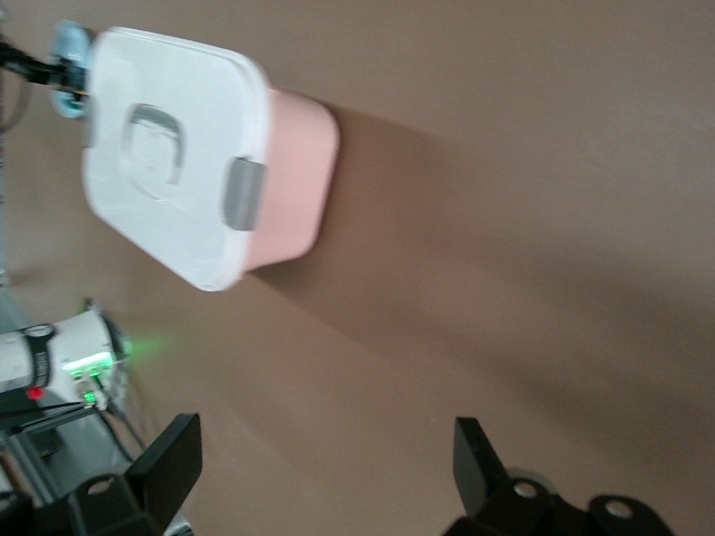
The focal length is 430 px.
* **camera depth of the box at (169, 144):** 457 mm.
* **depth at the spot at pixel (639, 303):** 354 mm.
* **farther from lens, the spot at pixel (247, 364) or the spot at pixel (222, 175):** The spot at pixel (247, 364).
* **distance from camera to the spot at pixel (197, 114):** 424 mm.
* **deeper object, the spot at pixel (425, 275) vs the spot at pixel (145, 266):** The spot at pixel (145, 266).
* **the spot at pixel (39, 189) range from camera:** 1082 mm.
